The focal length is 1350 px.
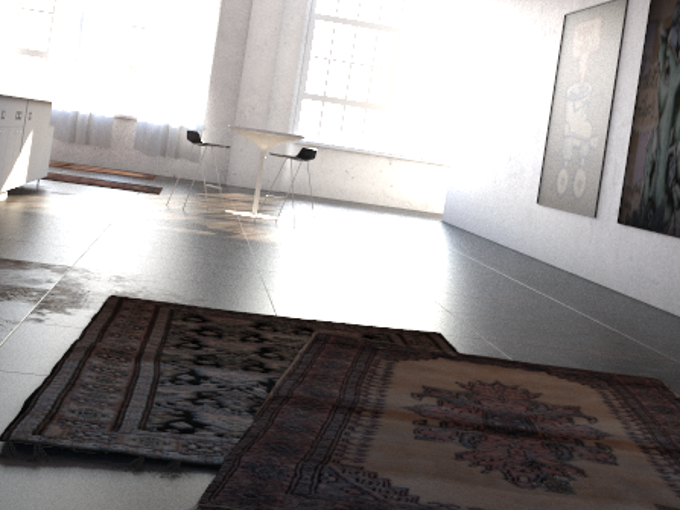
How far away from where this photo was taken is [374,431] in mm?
4334

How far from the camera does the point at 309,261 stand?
34.2 feet

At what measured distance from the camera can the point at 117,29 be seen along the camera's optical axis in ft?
71.7

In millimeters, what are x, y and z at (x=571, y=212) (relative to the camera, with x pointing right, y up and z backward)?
(2305, 421, -13335)

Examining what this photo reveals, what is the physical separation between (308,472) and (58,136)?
735 inches

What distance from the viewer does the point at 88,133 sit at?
21.9 meters

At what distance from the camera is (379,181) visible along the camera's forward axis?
74.4 feet

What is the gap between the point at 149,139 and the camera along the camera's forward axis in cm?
2186

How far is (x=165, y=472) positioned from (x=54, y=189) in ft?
37.7

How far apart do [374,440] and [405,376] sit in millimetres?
1250

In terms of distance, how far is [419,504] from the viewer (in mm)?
3516

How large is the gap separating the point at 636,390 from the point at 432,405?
1379 millimetres

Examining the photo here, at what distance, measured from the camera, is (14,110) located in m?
11.7

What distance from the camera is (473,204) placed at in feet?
59.5

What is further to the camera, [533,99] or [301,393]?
[533,99]

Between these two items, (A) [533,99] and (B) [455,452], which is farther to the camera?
(A) [533,99]

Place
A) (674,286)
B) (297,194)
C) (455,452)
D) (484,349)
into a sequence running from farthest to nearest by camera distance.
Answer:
(297,194)
(674,286)
(484,349)
(455,452)

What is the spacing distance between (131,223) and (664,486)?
8217mm

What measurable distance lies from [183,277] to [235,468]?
4.61 meters

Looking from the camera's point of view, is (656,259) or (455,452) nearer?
(455,452)

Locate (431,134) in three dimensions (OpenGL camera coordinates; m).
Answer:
(1.54, 2.04, -22.83)

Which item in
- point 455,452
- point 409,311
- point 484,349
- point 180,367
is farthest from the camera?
point 409,311

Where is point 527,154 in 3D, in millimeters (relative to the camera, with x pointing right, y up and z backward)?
(2160, 1162, -15495)
